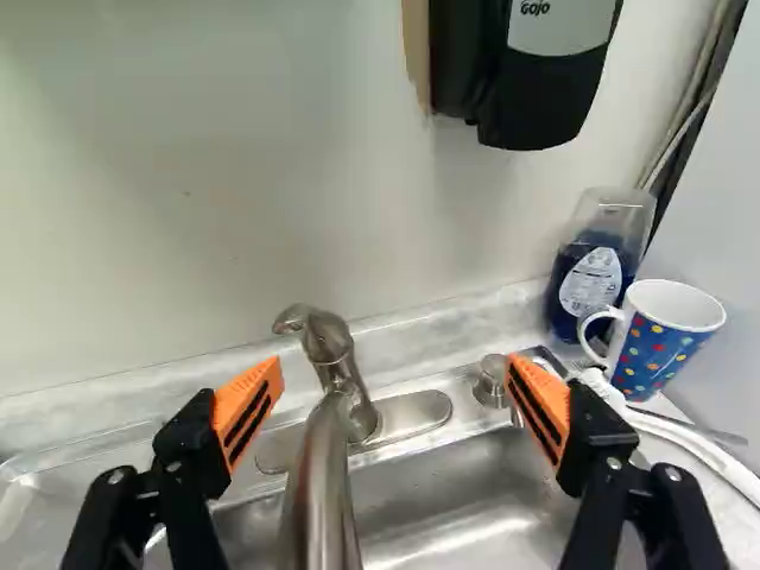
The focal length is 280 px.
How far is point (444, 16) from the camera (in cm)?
21.0
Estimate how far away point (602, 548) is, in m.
0.078
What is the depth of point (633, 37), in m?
0.264
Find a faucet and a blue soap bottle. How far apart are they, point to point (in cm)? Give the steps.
Faucet: at (317, 529), depth ≈ 12.8 cm
Blue soap bottle: at (606, 240), depth ≈ 31.8 cm
Gap across the image ≈ 32.4 cm
Depth gap = 31.8 - 12.8 = 19.0 cm
Distance = √(gap across the image² + depth gap²) = √(32.4² + 19.0²) = 37.6 cm
